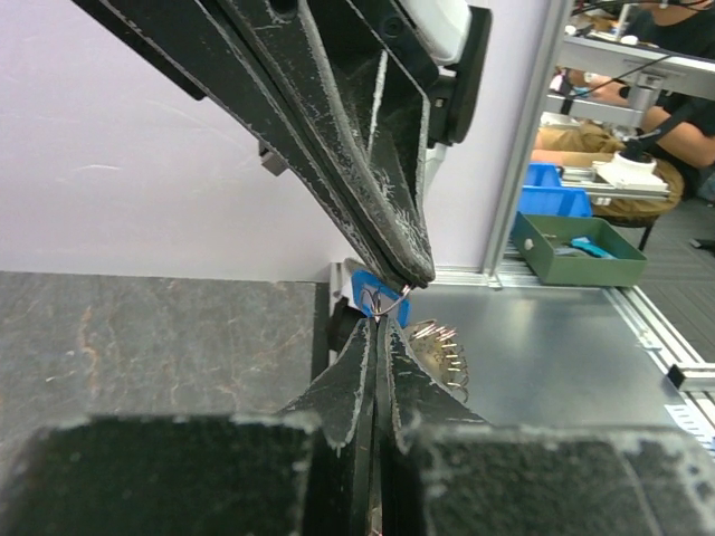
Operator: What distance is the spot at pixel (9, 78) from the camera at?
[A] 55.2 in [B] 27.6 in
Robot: [B] 27.6 in
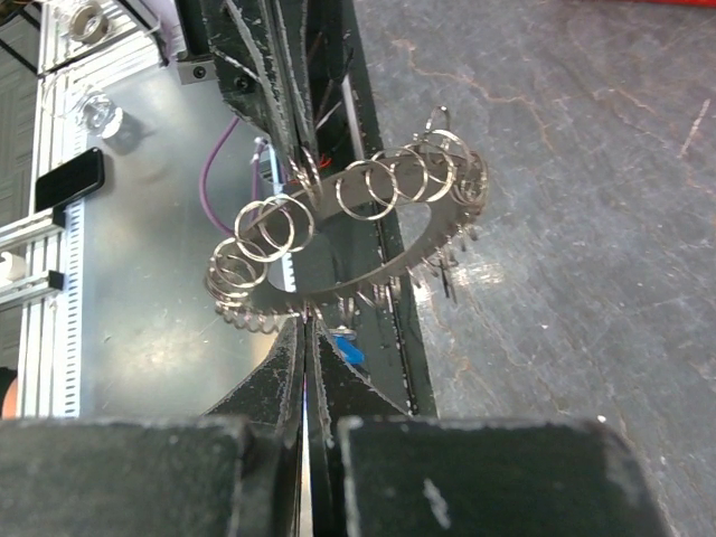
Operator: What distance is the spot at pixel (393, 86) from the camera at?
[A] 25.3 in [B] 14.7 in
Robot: [A] 25.3 in
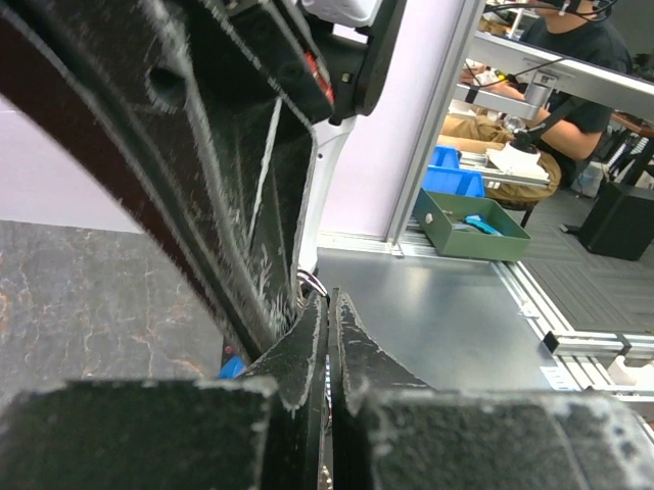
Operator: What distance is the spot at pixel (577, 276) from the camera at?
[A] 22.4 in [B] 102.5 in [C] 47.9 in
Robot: [B] 102.5 in
